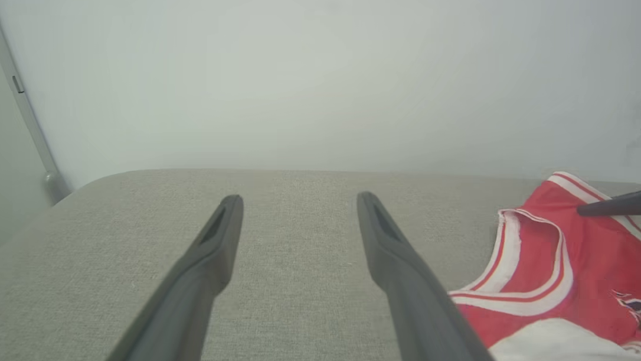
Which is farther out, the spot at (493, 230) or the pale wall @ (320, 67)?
The pale wall @ (320, 67).

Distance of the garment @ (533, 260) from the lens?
Around 28.4cm.

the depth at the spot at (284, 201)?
Around 39.0cm.

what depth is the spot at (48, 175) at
Around 65.0cm.

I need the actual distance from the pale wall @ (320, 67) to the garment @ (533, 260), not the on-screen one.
Around 47.7cm.

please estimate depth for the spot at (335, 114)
Around 62.8cm.

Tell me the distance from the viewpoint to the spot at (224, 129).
Around 63.8cm.

